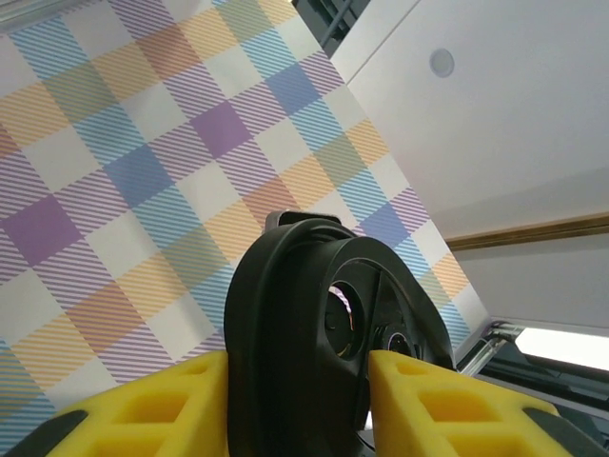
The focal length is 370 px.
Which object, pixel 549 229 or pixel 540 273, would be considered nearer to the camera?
pixel 549 229

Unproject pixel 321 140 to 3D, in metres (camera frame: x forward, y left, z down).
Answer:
(0.773, -0.046, -0.185)

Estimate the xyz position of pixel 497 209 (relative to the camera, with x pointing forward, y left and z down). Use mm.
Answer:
(2053, -1095, -110)

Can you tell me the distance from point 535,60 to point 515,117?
0.851ft

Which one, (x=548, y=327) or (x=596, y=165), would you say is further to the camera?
(x=548, y=327)

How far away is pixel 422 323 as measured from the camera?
0.485ft

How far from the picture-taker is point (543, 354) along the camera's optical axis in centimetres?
66.8

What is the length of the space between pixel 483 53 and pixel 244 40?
1.35m

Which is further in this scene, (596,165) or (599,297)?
(599,297)

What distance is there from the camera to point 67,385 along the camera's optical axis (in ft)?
1.92

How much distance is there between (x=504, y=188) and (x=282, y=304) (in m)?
2.14

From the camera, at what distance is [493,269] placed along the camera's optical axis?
231.8 centimetres

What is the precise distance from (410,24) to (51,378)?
6.606 feet

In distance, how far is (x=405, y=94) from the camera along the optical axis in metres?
2.11

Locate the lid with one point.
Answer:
[305, 323]

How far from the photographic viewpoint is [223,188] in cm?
70.4

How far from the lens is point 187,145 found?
0.69m

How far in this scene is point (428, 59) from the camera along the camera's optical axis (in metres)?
1.87
